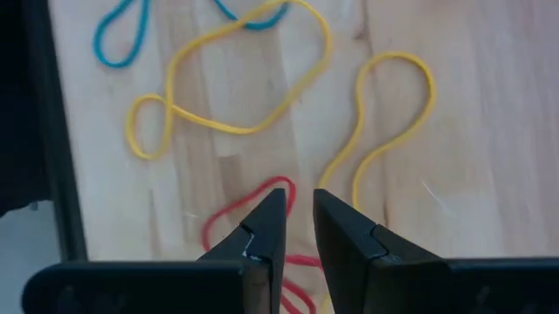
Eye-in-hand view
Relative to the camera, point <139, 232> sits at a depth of 0.169 m.
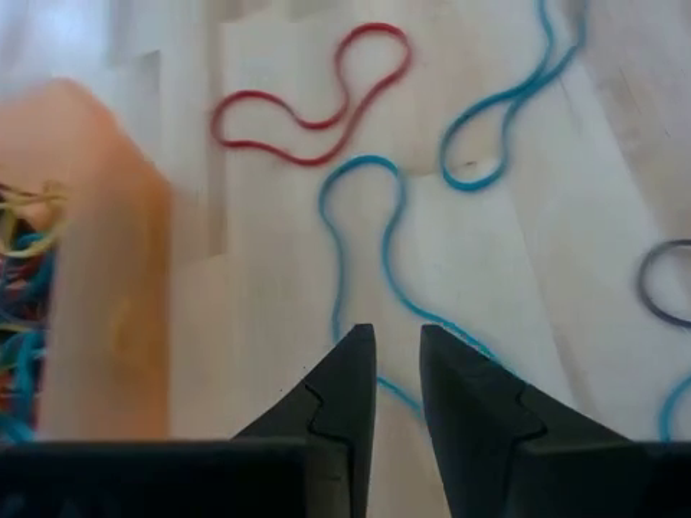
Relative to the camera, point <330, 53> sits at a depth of 0.250 m.
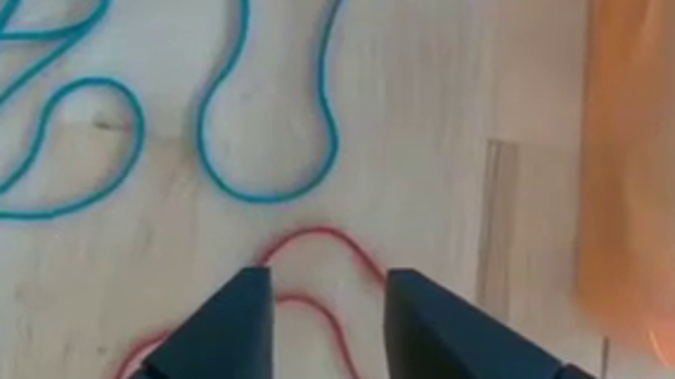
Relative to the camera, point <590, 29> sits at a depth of 0.261 m.
